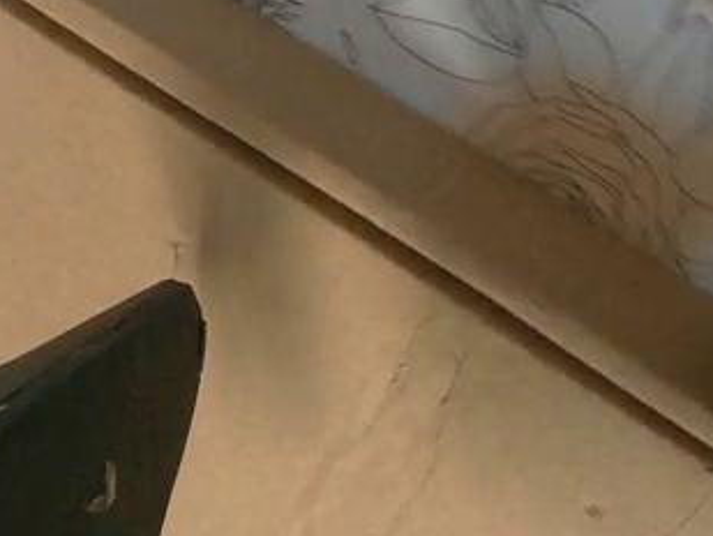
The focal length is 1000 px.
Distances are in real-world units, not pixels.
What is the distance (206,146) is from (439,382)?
49 mm

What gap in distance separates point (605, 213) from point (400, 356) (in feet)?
0.136

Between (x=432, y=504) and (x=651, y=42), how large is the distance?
0.079m

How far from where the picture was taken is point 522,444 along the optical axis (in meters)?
0.146

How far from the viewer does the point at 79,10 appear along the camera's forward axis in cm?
15.4

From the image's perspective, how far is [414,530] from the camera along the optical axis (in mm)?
163

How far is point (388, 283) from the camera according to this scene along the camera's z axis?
146mm

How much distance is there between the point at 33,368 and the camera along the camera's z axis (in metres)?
0.111

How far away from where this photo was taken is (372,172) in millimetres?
147

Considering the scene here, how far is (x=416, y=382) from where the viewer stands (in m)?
0.151

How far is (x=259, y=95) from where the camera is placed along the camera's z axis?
0.151 meters

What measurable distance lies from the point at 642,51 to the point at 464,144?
1.35 inches

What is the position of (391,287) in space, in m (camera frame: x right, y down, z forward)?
(0.006, 0.003, 0.146)

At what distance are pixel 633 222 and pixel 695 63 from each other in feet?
0.096

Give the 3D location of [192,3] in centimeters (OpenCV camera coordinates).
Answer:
(-2.6, -4.3, 16.4)

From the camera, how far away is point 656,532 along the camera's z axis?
5.59 inches

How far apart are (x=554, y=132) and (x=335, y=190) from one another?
38 millimetres

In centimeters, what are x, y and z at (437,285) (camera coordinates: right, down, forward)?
(1.2, 0.2, 14.3)
